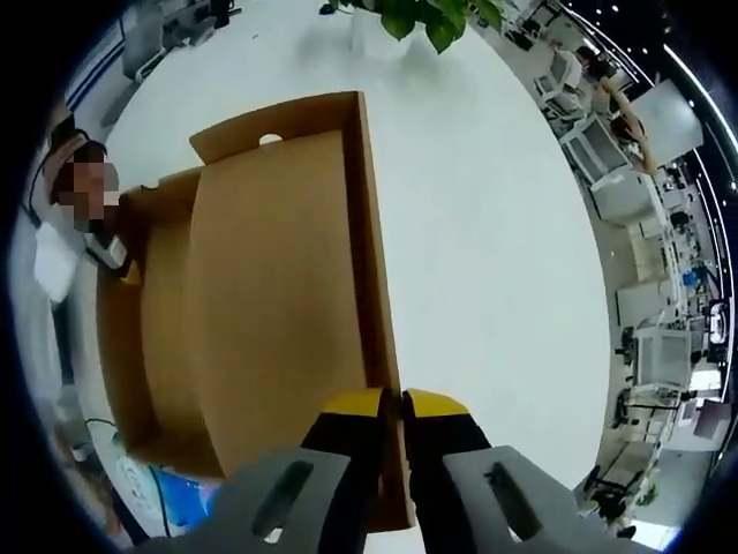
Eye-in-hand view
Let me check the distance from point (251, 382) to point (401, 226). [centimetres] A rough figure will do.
around 24 cm
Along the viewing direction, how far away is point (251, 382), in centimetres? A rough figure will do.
around 14 cm
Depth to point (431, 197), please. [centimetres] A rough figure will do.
around 32 cm
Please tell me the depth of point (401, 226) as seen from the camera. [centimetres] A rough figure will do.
around 30 cm
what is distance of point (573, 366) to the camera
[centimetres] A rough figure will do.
around 36 cm
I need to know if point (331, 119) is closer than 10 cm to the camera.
no
